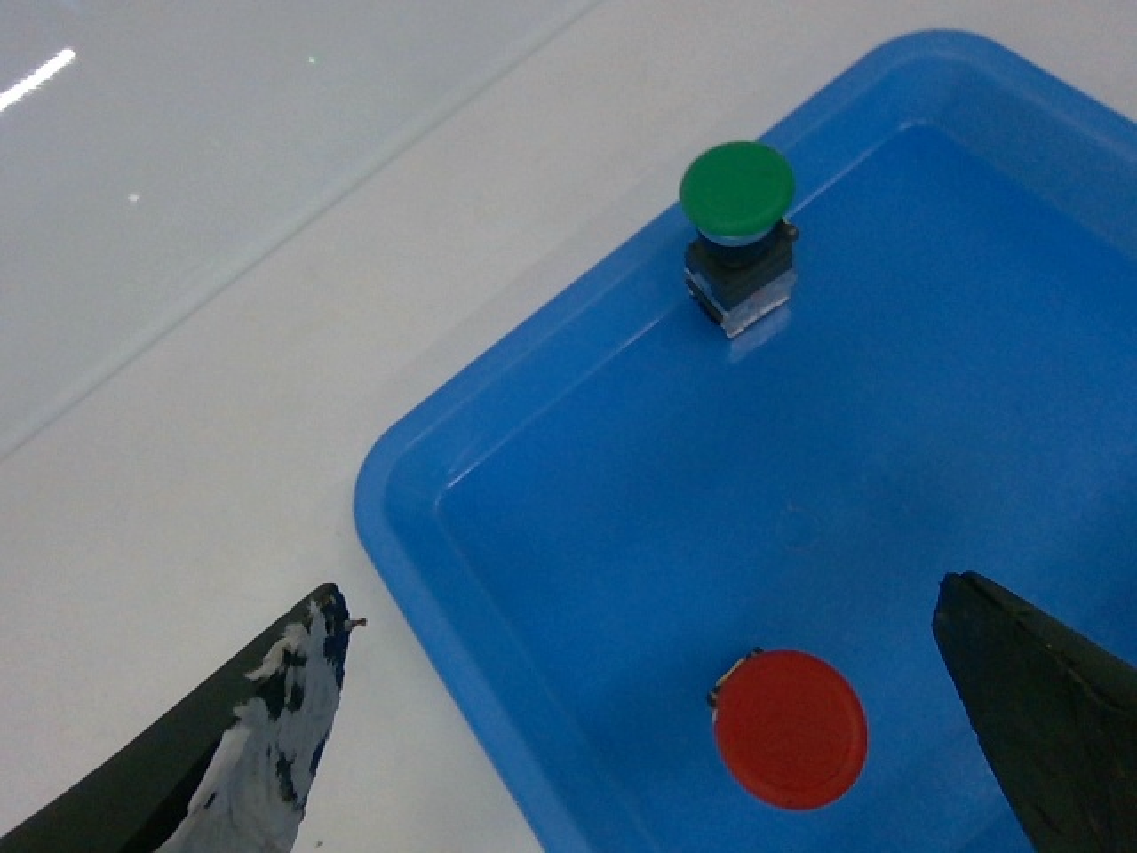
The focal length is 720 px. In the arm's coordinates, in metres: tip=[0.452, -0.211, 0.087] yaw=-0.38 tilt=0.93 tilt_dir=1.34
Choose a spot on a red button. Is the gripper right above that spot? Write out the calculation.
Red button: pixel (791, 729)
Where the gripper would land: (719, 678)
Gap right in the picture ≈ 0.021 m
Gap up in the picture ≈ -0.017 m
Picture right, in the arm's axes = (cos(yaw), sin(yaw)) = (cos(-0.38), sin(-0.38)) = (0.929, -0.371)
Picture up, in the arm's axes = (-sin(yaw), cos(yaw)) = (0.371, 0.929)
Move = gap right * picture right + gap up * picture up = 0.021 * (0.929, -0.371) + (-0.017) * (0.371, 0.929) = (0.013, -0.024) m
Goal = tip + move = (0.452, -0.211) + (0.013, -0.024) = (0.465, -0.235) m
Length of the move = sqrt(0.013^2 + (-0.024)^2) = 0.027 m
Lined up (within 0.02 m)? 0.027 >= 0.02, so no
